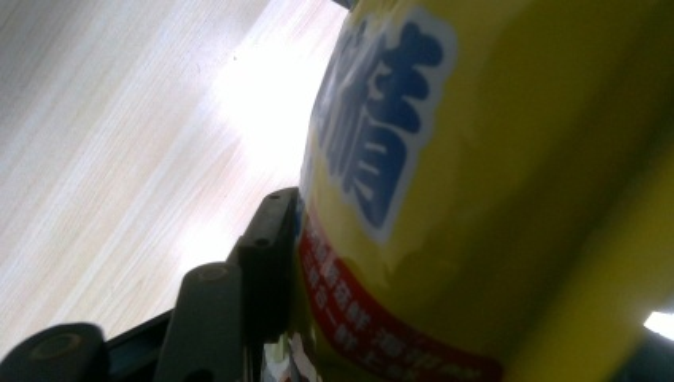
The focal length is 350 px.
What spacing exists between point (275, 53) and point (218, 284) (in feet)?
0.794

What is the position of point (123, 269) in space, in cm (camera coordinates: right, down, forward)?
(-17.4, 6.5, 28.0)

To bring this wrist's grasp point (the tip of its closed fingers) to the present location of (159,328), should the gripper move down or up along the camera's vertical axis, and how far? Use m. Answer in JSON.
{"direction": "down", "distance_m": 0.023}

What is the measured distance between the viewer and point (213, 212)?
12.59 inches

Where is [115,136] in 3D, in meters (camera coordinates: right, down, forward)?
(-0.128, -0.032, 0.198)

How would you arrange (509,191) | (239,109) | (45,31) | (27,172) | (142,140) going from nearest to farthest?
1. (509,191)
2. (45,31)
3. (27,172)
4. (142,140)
5. (239,109)

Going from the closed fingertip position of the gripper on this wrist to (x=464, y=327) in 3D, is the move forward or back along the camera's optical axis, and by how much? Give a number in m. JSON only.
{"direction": "back", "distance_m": 0.057}

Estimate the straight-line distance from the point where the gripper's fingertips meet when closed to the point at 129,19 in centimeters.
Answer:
14.8

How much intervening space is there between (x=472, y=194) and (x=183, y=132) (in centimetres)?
23.4

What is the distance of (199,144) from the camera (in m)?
0.259

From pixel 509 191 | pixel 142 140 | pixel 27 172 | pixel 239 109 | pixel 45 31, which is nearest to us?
pixel 509 191

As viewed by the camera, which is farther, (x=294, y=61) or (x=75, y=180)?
(x=294, y=61)

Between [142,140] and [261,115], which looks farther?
[261,115]

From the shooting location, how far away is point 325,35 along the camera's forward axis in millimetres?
319

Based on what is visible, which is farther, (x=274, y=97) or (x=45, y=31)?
(x=274, y=97)

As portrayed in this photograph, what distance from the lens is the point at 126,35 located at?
0.167 metres

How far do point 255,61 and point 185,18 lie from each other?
75mm

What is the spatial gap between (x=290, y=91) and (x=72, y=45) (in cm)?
18.7

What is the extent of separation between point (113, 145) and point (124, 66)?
0.164 ft

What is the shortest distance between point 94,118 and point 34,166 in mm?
36

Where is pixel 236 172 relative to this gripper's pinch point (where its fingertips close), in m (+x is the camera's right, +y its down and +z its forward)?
(-0.100, -0.023, 0.201)

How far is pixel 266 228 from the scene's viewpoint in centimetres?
9.2

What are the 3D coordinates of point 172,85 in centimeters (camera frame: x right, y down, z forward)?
(-10.0, -6.4, 21.0)

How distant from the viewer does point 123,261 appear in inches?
10.81

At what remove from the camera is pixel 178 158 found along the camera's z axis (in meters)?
0.252

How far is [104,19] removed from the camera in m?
0.155

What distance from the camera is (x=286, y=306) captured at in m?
0.085
